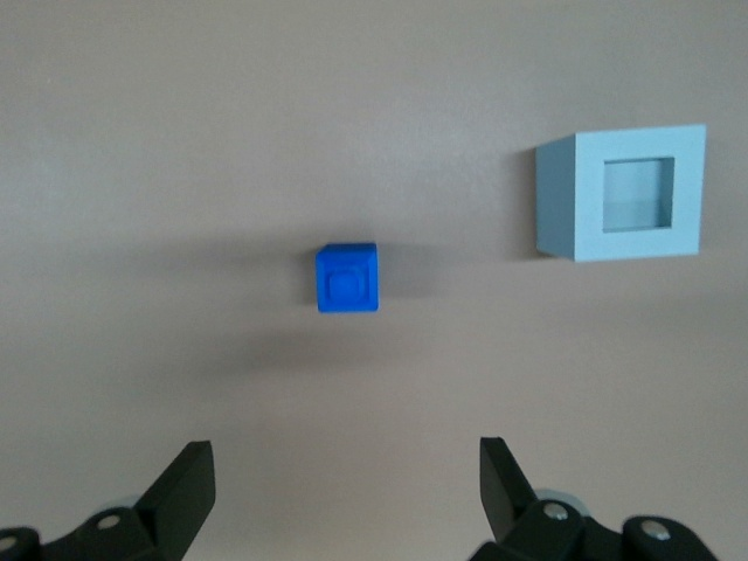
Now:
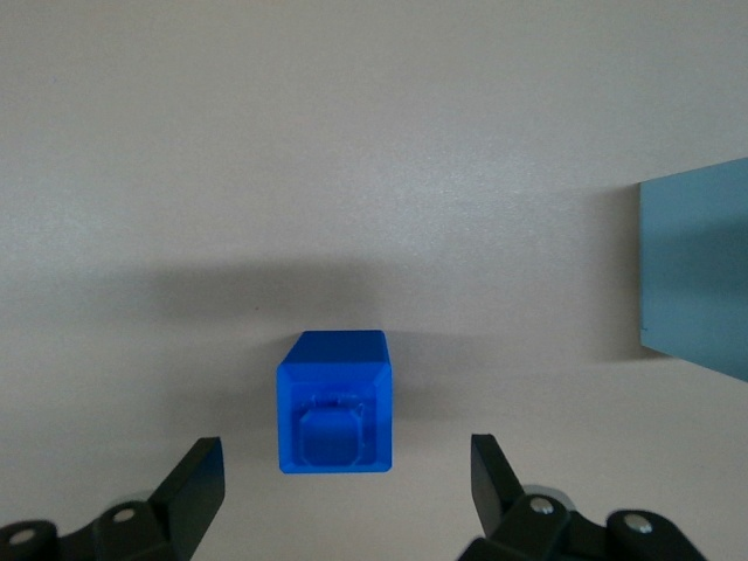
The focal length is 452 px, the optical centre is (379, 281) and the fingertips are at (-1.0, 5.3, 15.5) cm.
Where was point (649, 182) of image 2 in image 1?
[541, 147]
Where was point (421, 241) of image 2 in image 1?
[398, 187]
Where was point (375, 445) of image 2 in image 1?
[369, 294]
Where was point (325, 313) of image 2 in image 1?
[340, 232]
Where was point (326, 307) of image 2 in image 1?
[340, 229]
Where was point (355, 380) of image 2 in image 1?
[357, 260]
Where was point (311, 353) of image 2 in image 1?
[333, 248]
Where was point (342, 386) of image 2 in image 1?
[351, 263]
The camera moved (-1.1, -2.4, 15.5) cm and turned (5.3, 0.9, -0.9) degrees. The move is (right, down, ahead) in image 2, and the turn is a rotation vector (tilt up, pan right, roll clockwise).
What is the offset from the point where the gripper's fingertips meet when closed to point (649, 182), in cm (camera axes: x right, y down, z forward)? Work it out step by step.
In image 1: (541, 147)
Lens distortion: small
Corrected for the turn = (541, 147) rotated by (-5.3, -0.9, 0.9) degrees = (531, 194)
Shift in x = 531 - 649 = -118 px
Pixels from centre = 531 - 379 = 152 px
Depth = (focal length · move right - pixels from centre · move ahead) / shift = (452 · (-1.1) - 152 · 15.5) / (-118) = (-497.2 - 2356) / (-118) = -2853.2 / (-118) = 24.2 cm
Right of the camera = (x - centre x) · depth / focal length = (649 - 379) · 24.2 / 452 = 14.5 cm
Down from the camera = (y - centre y) · depth / focal length = (182 - 281) · 24.2 / 452 = -5.3 cm
From the fingertips = (right, down, depth) - fingertips = (14.5, -5.3, 24.2) - (-1.0, 5.3, 15.5) = (15.5, -10.6, 8.7) cm
Is that point where the fingertips would close? no
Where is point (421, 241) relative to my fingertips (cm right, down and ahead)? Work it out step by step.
In image 1: (398, 187)
Lens distortion: small
Corrected for the turn = (398, 187) rotated by (-5.3, -0.9, 0.9) degrees = (392, 230)
Shift in x = 392 - 421 = -29 px
Pixels from centre = 392 - 379 = 13 px
Depth = (focal length · move right - pixels from centre · move ahead) / shift = (452 · (-1.1) - 13 · 15.5) / (-29) = (-497.2 - 201.5) / (-29) = -698.7 / (-29) = 24.1 cm
Right of the camera = (x - centre x) · depth / focal length = (421 - 379) · 24.1 / 452 = 2.2 cm
Down from the camera = (y - centre y) · depth / focal length = (241 - 281) · 24.1 / 452 = -2.1 cm
From the fingertips = (right, down, depth) - fingertips = (2.2, -2.1, 24.1) - (-1.0, 5.3, 15.5) = (3.2, -7.4, 8.6) cm
Is that point where the fingertips would close? no
